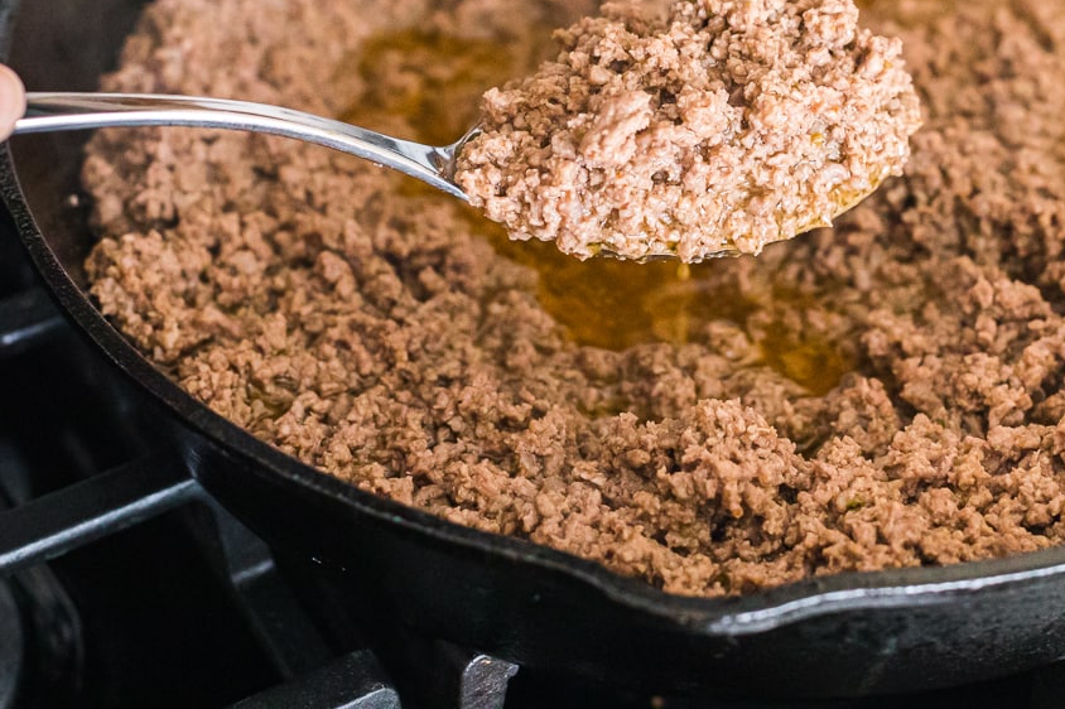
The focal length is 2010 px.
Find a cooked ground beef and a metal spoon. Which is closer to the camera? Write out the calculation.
Cooked ground beef: pixel (827, 369), depth ≈ 38.4 cm
Metal spoon: pixel (270, 123), depth ≈ 34.8 cm
Comparison: 34.8 < 38.4
Closer: metal spoon
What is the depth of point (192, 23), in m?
0.42
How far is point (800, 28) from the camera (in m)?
0.37
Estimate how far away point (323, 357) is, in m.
0.37
